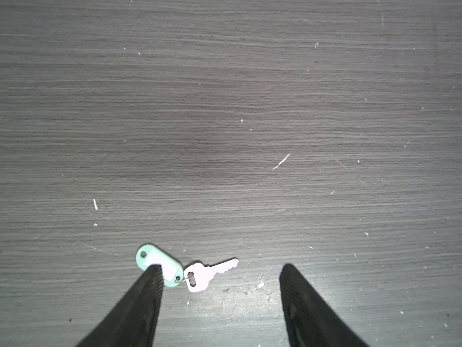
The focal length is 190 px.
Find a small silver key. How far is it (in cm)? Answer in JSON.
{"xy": [201, 272], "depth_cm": 18.8}
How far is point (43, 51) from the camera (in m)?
0.189
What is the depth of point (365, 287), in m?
0.199
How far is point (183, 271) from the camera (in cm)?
18.8
